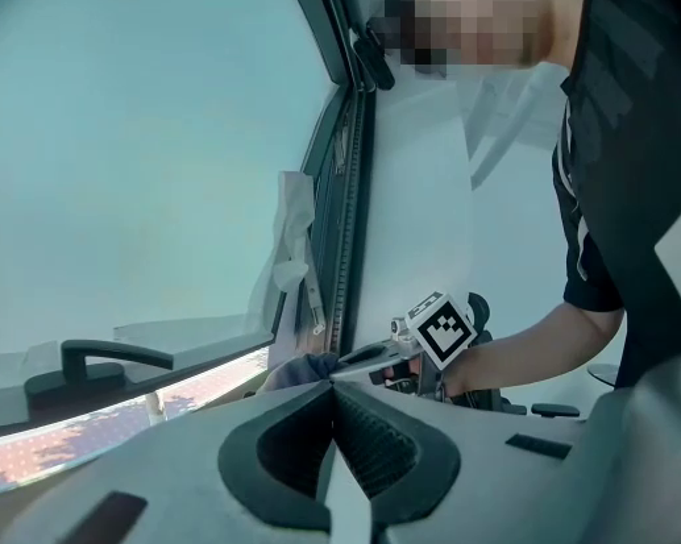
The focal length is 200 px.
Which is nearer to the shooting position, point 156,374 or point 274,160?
point 156,374

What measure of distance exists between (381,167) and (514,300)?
3.131ft

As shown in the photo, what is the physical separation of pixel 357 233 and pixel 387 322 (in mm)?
224

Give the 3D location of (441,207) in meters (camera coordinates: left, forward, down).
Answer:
(-0.247, 0.452, -0.159)

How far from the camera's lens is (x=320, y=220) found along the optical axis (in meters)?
0.482

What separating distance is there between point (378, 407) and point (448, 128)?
0.674m

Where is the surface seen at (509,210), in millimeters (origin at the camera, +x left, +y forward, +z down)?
(-883, 859, -335)

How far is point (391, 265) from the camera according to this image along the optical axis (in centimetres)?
46.9

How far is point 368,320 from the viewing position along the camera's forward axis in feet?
1.543

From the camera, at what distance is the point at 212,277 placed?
301 millimetres

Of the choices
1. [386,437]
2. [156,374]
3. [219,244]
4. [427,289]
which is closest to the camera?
[386,437]

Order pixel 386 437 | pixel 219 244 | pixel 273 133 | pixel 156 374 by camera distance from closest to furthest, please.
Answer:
pixel 386 437 < pixel 156 374 < pixel 219 244 < pixel 273 133

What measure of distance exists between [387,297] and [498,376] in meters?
0.288

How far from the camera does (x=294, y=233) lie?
435 mm

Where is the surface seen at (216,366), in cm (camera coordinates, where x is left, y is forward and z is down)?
(21.5, 28.6, 16.4)

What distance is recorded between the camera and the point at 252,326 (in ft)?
1.414

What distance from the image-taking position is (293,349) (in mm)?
498

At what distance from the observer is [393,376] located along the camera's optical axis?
0.221m

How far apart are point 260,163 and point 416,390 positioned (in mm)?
457

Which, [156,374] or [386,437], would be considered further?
[156,374]

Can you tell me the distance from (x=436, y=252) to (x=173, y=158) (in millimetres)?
517

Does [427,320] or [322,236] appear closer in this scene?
[427,320]

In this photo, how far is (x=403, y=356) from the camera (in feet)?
0.719
